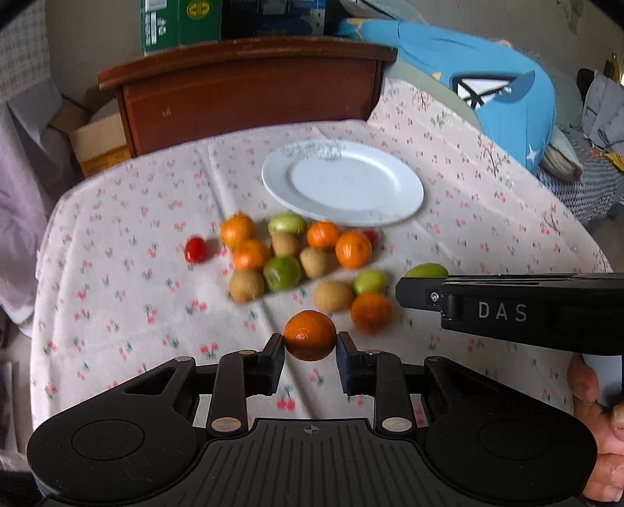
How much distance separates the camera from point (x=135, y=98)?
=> Its depth is about 31.4 centimeters.
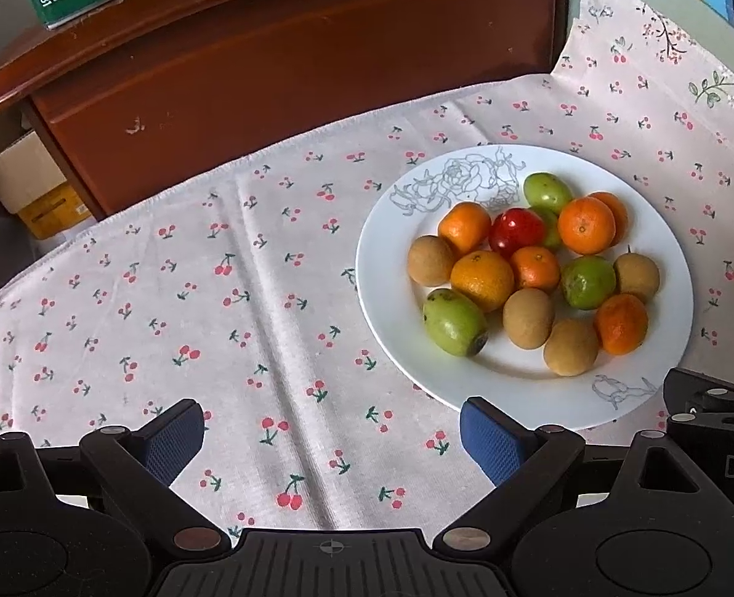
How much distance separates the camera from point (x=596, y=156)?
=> Its depth is about 31.6 centimeters.
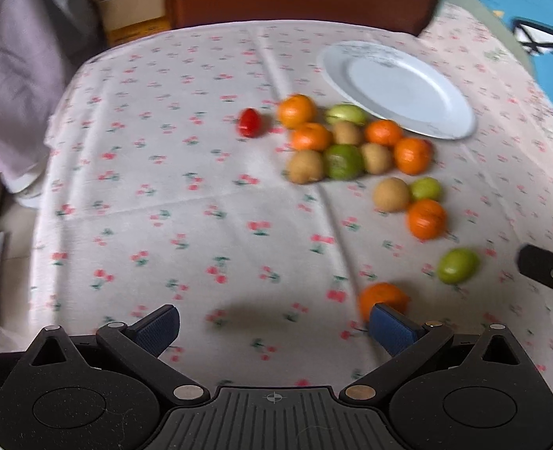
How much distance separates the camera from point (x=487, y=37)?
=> Its depth is about 29.6 centimeters.
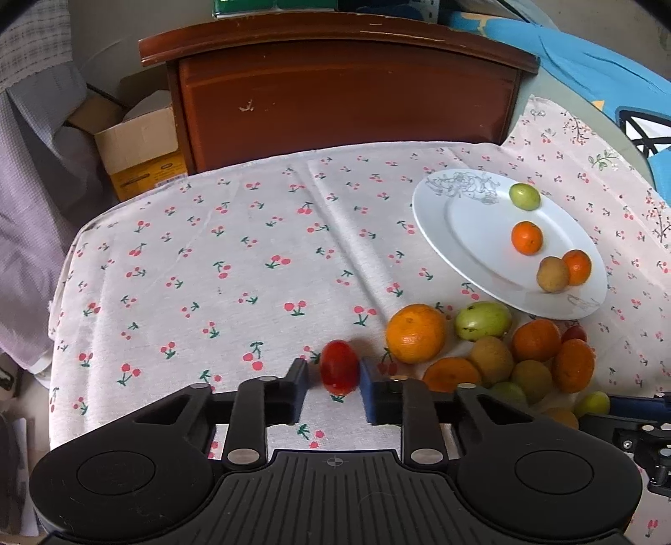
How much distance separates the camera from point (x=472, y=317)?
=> Its depth is about 17.5 centimeters.
